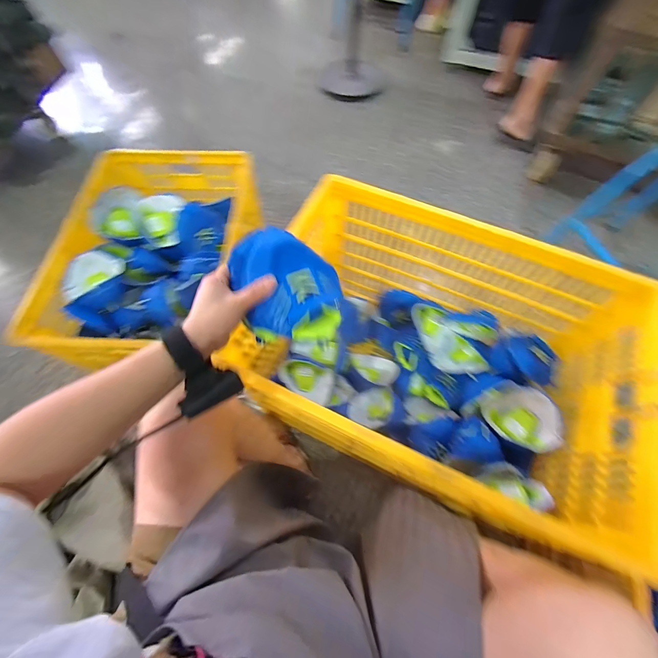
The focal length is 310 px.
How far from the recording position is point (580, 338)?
2.226ft

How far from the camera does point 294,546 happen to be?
0.483m

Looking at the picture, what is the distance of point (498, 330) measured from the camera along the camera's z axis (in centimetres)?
74.0

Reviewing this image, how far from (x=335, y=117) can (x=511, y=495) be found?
4.700 ft

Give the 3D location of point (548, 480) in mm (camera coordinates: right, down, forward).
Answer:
(441, 305, 622)

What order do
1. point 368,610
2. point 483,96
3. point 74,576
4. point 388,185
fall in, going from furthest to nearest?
point 483,96 > point 388,185 > point 74,576 > point 368,610

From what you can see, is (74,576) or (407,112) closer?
(74,576)

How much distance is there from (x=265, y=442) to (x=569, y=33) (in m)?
1.696

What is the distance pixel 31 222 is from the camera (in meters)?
1.251

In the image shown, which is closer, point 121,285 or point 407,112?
point 121,285

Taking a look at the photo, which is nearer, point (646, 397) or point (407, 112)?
point (646, 397)

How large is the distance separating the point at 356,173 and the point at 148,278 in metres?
0.954

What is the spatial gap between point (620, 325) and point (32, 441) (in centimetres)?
87.0

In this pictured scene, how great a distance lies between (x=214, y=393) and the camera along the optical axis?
1.138 feet

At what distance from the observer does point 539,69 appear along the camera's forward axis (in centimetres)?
112.9

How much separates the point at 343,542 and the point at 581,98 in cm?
153.9

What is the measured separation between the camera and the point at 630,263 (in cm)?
109.8

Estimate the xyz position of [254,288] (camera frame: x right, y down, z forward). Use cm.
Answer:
(-8.6, -4.6, 35.5)

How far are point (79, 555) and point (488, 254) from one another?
1.296 m

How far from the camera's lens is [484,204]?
125.4cm

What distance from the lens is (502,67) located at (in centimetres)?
139.0

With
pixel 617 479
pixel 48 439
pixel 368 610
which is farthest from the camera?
pixel 617 479

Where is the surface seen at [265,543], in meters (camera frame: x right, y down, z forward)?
(-0.090, 0.306, 0.441)
